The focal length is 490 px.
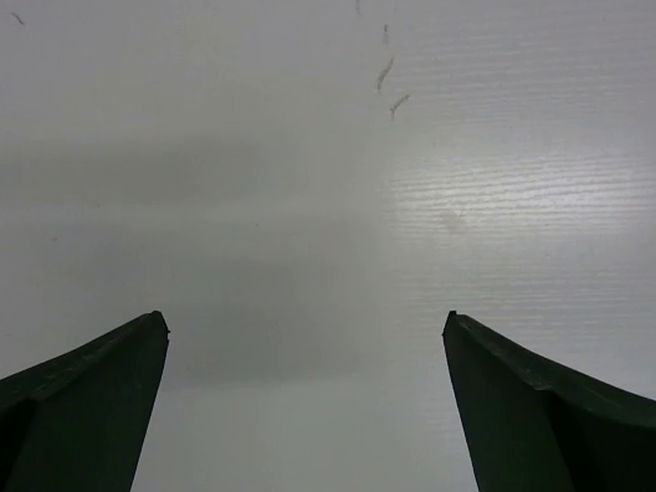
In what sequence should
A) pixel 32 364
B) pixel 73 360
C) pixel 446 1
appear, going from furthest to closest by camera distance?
pixel 32 364, pixel 446 1, pixel 73 360

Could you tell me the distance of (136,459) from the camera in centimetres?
12.4

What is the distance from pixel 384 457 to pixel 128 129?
0.782 ft

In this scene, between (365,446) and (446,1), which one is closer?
(446,1)

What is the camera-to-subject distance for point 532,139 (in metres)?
0.266

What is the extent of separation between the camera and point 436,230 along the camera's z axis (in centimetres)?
27.1

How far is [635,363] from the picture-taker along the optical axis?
277 mm

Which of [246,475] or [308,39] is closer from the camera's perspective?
[308,39]

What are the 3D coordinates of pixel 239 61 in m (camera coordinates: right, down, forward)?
(-0.048, -0.099, 0.264)

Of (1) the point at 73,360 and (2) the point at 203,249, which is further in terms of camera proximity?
(2) the point at 203,249

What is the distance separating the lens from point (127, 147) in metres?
0.269

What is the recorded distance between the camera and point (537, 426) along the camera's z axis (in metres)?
0.086

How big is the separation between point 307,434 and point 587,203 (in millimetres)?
206

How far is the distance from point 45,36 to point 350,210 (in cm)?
19.0

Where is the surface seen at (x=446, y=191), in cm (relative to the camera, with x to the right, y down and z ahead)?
(6.5, -3.0, 26.9)

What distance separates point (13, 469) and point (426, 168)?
0.232m

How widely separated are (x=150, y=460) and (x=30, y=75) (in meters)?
0.230

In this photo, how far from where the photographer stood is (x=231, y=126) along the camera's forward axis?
0.877ft

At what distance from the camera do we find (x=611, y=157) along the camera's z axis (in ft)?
0.873

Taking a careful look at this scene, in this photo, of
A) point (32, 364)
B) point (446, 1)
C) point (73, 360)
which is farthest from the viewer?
point (32, 364)

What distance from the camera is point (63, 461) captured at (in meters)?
0.090

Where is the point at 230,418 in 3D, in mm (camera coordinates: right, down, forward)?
(-58, 102, 283)

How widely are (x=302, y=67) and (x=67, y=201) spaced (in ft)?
0.494
